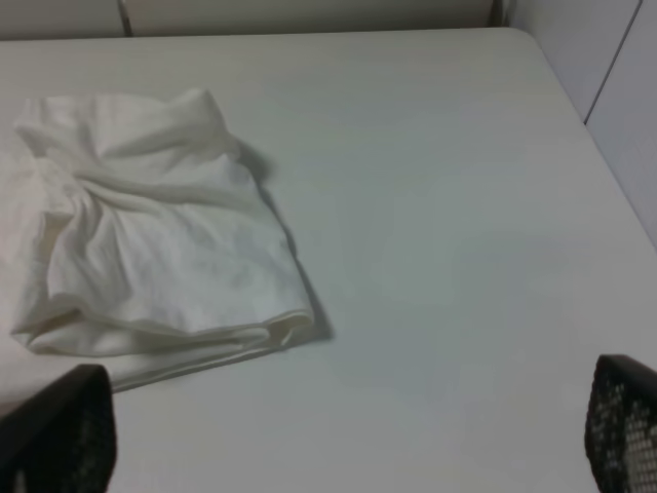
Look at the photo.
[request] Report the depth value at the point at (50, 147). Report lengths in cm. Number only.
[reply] 45.9
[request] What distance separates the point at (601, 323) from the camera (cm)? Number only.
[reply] 44.0
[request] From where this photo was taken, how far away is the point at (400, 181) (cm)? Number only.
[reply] 53.7
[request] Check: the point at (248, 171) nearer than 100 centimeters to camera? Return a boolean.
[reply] True
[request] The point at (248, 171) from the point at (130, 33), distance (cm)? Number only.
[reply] 31.7
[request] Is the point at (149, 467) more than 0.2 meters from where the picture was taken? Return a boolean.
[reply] True
